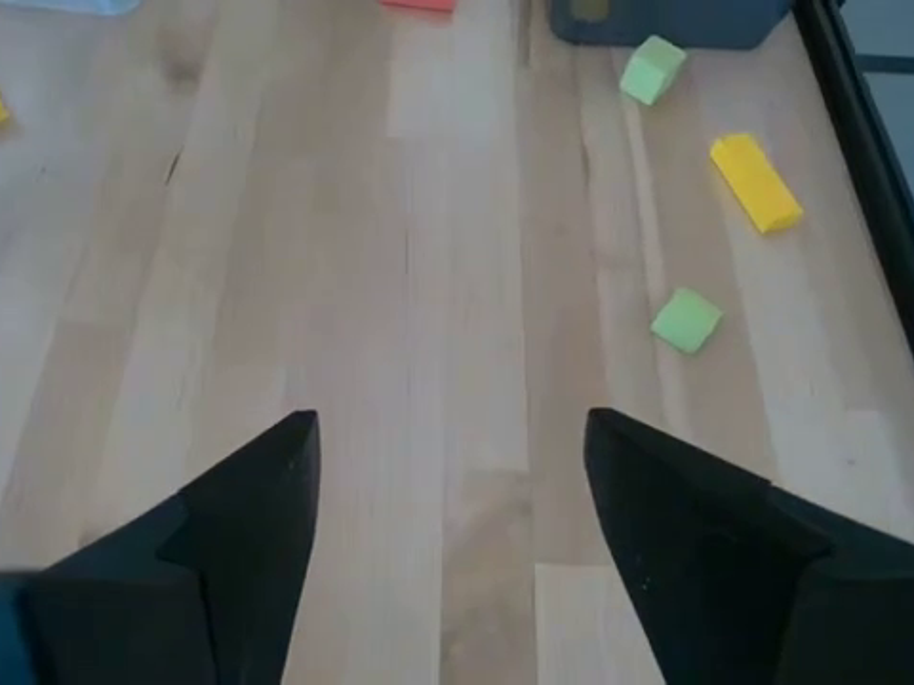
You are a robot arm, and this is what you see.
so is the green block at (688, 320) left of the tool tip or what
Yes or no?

No

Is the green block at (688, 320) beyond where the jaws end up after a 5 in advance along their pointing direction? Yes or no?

Yes

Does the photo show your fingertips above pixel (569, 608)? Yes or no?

Yes

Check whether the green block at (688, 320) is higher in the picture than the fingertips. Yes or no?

Yes

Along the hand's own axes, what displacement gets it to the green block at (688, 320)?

Right by 6.6 in, down by 2.5 in, forward by 10.2 in

